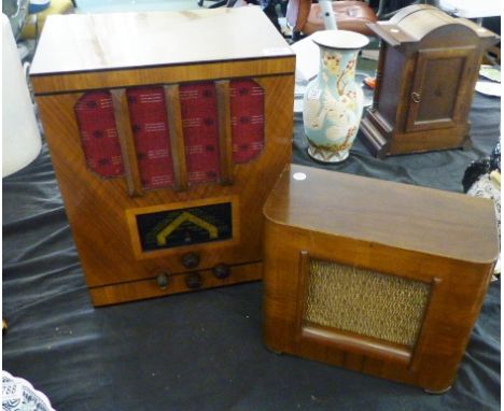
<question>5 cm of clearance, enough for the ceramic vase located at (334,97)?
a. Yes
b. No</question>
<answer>b.</answer>
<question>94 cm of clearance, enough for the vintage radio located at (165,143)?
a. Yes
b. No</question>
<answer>a.</answer>
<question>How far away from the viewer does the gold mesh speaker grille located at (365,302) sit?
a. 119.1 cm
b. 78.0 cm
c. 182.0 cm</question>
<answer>a.</answer>
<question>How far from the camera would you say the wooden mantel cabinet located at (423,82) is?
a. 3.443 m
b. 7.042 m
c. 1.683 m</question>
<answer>c.</answer>
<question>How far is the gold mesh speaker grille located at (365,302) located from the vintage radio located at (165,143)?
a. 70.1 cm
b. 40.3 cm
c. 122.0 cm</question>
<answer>b.</answer>
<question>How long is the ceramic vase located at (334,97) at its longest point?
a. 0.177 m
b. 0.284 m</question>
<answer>b.</answer>
